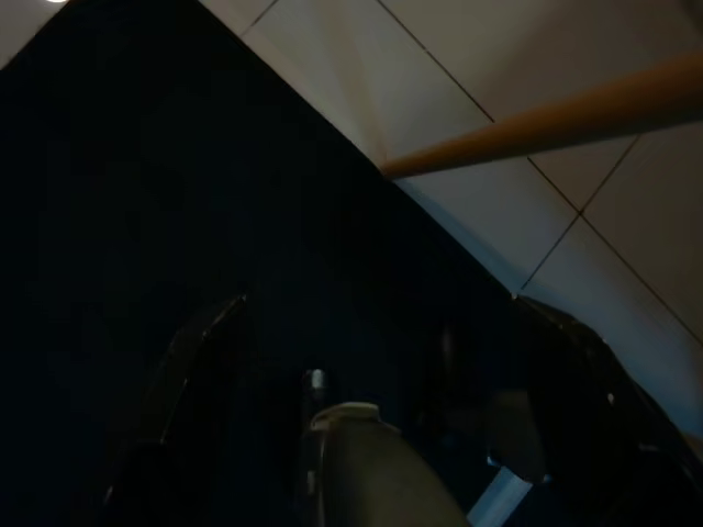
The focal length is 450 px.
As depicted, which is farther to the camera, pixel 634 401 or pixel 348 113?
pixel 348 113

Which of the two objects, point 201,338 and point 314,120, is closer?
point 201,338

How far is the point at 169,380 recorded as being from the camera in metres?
0.076

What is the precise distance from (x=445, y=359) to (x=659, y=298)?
0.481 m

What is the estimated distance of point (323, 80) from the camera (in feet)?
2.343

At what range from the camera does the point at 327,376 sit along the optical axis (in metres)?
0.685

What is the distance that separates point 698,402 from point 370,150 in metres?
0.822

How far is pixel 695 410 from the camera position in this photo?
87.8 cm

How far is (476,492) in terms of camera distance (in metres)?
0.727

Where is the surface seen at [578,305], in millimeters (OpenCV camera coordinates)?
(421, 77, 818)

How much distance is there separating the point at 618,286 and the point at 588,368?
2.935ft

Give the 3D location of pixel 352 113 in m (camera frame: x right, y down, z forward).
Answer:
(0.001, -0.246, 0.724)

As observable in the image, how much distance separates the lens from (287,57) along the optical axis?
0.702 meters

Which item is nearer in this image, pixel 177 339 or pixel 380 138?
pixel 177 339

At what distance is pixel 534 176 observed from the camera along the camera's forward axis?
2.628ft

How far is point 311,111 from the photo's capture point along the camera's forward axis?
0.701 meters

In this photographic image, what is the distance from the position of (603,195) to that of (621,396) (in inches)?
35.23
